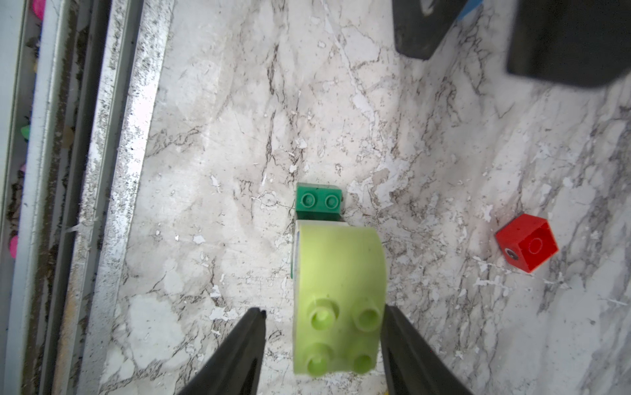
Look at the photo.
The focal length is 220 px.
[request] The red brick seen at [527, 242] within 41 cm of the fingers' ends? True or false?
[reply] True
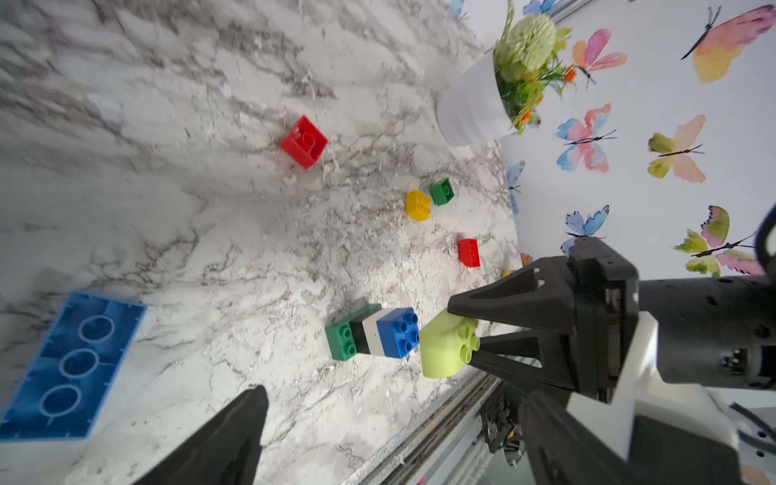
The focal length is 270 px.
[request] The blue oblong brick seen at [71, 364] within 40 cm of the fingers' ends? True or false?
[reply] True
